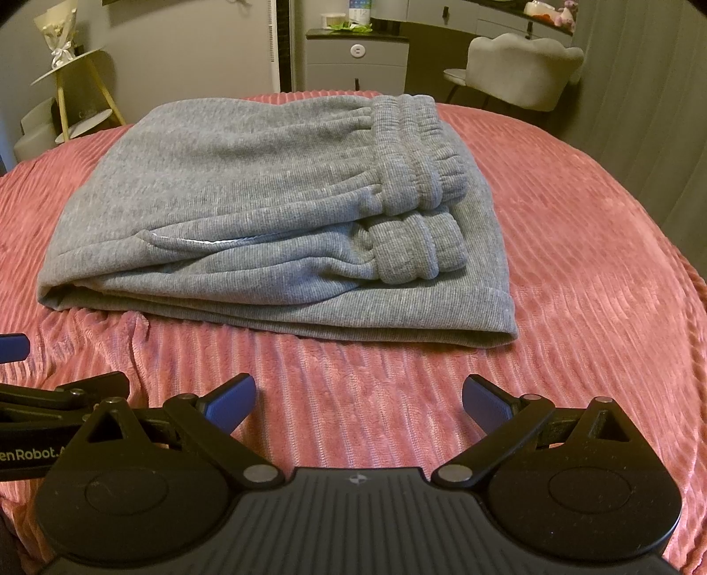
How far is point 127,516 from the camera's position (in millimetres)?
39

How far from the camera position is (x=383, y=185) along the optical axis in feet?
0.600

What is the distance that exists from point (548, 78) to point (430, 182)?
123.4 centimetres

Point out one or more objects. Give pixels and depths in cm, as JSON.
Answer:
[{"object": "padded chair", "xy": [522, 67], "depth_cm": 86.8}]

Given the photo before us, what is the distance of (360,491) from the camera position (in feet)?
0.181

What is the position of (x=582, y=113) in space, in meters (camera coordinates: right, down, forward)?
(0.954, -0.821, 1.017)

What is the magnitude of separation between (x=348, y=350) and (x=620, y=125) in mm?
1386

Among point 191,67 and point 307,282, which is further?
point 191,67

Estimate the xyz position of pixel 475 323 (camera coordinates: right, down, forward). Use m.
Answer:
(0.068, 0.012, 0.189)

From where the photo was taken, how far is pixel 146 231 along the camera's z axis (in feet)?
0.525

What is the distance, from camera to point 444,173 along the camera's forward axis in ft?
0.593

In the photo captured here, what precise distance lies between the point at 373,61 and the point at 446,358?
1.323 metres

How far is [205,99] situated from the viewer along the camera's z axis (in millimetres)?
279

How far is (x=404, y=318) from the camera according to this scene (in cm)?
19.2

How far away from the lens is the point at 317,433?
6.65 inches

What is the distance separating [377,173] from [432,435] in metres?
0.157

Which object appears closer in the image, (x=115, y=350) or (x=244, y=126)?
(x=115, y=350)

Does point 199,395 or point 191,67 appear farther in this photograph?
point 191,67
